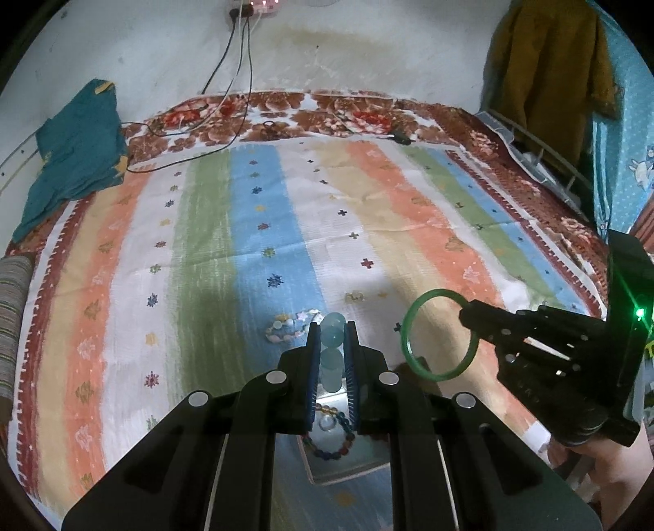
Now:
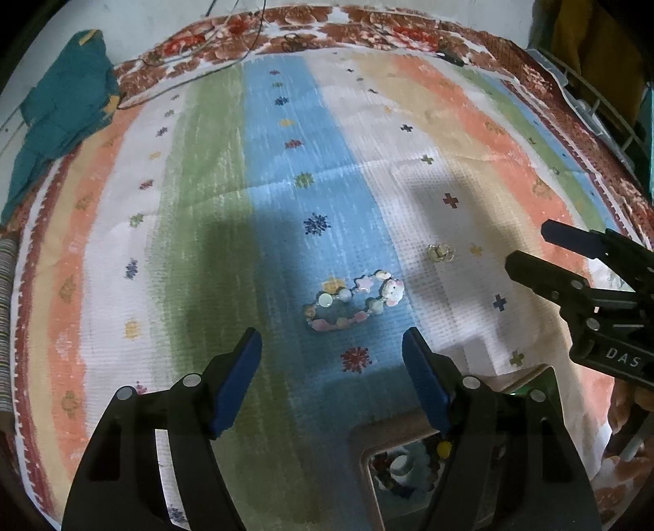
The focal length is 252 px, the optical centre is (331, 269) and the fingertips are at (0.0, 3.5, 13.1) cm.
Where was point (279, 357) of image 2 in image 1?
[248, 357]
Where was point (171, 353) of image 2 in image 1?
[180, 355]
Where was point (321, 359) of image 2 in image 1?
[274, 359]
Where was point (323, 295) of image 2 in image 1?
[276, 321]
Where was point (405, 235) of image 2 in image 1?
[331, 287]
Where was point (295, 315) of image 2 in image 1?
[259, 333]
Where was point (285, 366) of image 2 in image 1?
[252, 362]
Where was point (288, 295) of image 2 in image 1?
[255, 322]
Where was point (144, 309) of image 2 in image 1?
[162, 327]
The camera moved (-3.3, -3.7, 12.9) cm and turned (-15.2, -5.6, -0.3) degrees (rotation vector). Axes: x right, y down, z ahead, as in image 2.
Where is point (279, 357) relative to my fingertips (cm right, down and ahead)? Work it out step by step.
Match in image 1: (248, 357)
Lens distortion: too large to triangulate
Estimated depth ~ 17.1 cm
Right of the camera ~ -3.8 cm
Down from the camera ~ 6.4 cm
From the fingertips = (right, down, depth) - fingertips = (-3.8, 6.4, 17.1) - (0.0, 3.5, 13.1) = (-3.8, 2.9, 4.0) cm
Would the fingertips close on that exact spot? no
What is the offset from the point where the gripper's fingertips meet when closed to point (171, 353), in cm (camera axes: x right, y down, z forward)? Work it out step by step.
Match in image 1: (180, 355)
Lens distortion: too large to triangulate
Estimated depth ~ 16.3 cm
Right of the camera ~ -12.8 cm
Down from the camera ~ 6.7 cm
From the fingertips = (right, down, depth) - fingertips = (-12.8, 6.7, 16.3) - (0.0, 3.5, 13.1) = (-12.8, 3.2, 3.2) cm
Would the fingertips close on that exact spot? no
